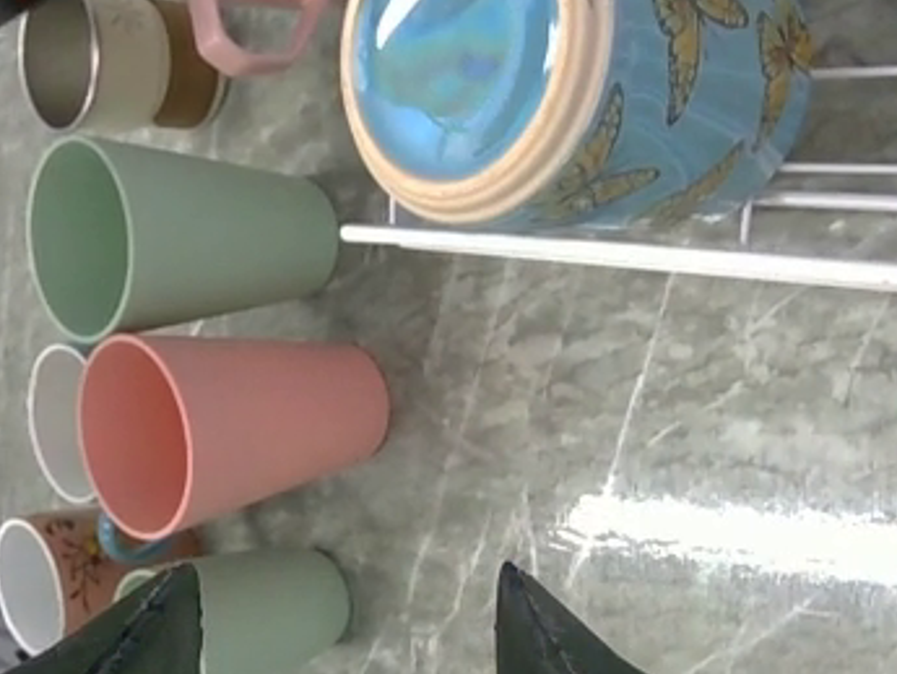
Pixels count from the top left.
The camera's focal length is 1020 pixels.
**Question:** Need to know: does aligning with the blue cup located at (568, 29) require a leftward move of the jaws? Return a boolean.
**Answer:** False

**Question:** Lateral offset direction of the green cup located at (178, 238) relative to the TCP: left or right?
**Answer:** Left.

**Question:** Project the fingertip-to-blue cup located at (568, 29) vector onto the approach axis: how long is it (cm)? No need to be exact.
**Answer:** Approximately 14 cm.

